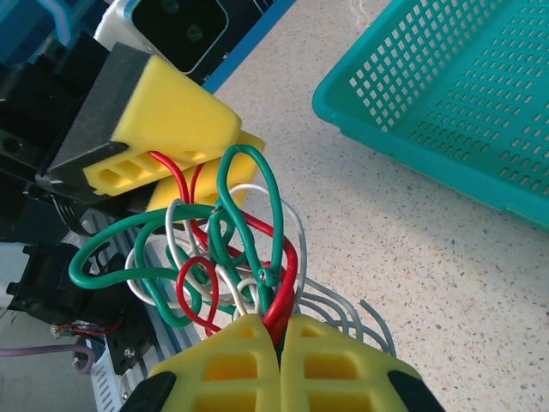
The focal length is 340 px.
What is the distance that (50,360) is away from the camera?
1.800 ft

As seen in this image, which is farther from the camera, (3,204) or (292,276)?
(3,204)

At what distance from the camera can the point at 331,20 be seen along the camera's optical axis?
0.556m

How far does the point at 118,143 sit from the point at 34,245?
0.378m

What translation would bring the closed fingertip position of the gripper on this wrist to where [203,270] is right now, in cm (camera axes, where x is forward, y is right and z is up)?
(2.3, -2.6, 1.3)

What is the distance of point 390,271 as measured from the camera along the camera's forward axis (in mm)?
311

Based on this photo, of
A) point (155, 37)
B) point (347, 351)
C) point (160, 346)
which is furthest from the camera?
point (160, 346)

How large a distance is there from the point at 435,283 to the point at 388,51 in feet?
0.739

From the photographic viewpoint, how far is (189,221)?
11.9 cm

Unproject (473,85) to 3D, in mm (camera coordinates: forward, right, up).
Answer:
(350, 208, 131)

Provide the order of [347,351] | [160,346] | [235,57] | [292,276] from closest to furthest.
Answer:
1. [347,351]
2. [292,276]
3. [160,346]
4. [235,57]

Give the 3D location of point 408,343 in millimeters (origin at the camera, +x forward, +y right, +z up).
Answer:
(275, 110, -111)

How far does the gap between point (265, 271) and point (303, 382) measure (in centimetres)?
3.8

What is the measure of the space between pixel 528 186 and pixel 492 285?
0.090m

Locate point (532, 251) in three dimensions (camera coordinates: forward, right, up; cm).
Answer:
(25.8, 20.0, -3.3)

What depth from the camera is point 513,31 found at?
0.354 metres

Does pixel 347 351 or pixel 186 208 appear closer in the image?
pixel 347 351

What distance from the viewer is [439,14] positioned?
339mm

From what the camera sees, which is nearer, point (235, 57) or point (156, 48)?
point (156, 48)

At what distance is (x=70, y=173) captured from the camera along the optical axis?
0.123 meters

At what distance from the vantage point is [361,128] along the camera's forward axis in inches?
10.57

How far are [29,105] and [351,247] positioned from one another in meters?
0.287

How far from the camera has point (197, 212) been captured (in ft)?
0.378

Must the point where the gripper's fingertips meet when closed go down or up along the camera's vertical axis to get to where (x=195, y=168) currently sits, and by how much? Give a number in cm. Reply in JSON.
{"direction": "up", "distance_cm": 5.1}

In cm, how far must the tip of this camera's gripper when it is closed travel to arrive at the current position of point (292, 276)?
1.6

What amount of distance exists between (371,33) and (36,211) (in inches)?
26.93

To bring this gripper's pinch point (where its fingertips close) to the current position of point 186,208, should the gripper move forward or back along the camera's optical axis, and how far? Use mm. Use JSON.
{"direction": "forward", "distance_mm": 21}
